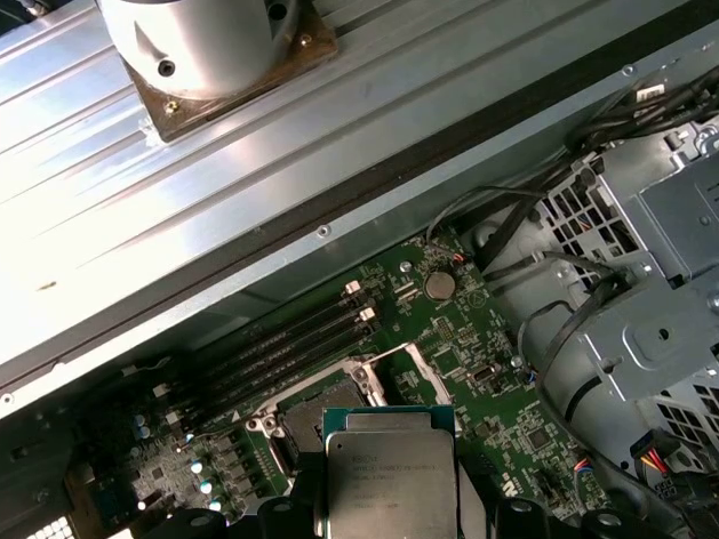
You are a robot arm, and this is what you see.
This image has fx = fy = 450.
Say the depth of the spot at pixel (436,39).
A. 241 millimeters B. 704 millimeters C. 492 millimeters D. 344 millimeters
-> D. 344 millimeters
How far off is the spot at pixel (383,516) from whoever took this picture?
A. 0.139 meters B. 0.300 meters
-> A. 0.139 meters
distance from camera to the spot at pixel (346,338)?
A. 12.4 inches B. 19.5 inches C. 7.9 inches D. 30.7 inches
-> A. 12.4 inches
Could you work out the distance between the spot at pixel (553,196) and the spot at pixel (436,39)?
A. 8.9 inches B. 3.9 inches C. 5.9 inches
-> C. 5.9 inches
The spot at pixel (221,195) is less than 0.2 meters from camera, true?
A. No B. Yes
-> A. No
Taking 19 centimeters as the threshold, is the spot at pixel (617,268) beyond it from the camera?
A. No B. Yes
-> B. Yes
